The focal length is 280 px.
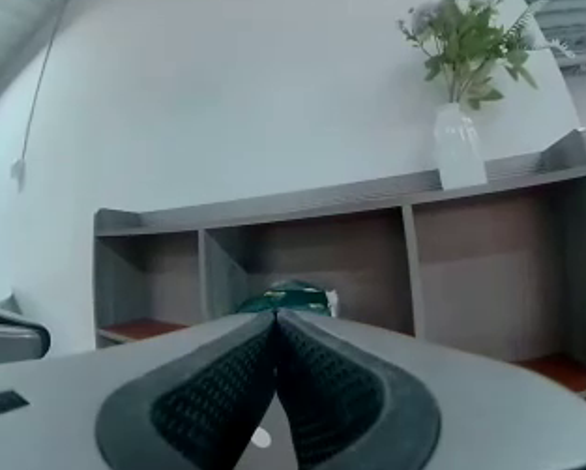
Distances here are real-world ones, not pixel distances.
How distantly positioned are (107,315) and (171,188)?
12.96 inches

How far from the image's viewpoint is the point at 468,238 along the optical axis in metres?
0.42

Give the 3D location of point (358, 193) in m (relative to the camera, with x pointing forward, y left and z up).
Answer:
(0.485, -0.115, 0.070)

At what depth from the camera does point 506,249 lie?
0.40 metres

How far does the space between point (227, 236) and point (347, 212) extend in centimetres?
23.2

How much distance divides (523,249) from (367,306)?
27.0 cm

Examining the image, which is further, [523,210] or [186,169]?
[186,169]

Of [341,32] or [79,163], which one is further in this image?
[79,163]

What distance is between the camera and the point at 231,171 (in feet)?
1.91

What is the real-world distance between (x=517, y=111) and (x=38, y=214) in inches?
60.69

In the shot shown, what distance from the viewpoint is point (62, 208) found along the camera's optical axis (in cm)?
84.5

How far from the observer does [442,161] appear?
36.8 cm

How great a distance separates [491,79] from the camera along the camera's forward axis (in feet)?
1.10

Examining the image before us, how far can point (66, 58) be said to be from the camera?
0.96m

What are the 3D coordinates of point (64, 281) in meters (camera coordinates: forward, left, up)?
(0.823, 0.773, -0.193)

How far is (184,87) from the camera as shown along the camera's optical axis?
64.5 centimetres

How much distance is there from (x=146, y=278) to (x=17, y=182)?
1139 mm

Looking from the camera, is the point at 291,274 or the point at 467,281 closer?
the point at 467,281

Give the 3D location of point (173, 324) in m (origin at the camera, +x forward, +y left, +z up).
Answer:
(0.610, 0.264, -0.208)

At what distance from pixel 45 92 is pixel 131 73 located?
793mm

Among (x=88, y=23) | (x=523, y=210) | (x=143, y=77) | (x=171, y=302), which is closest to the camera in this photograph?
(x=523, y=210)

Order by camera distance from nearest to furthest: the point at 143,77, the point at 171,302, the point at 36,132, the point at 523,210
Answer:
the point at 523,210
the point at 171,302
the point at 143,77
the point at 36,132

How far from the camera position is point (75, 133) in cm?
84.4
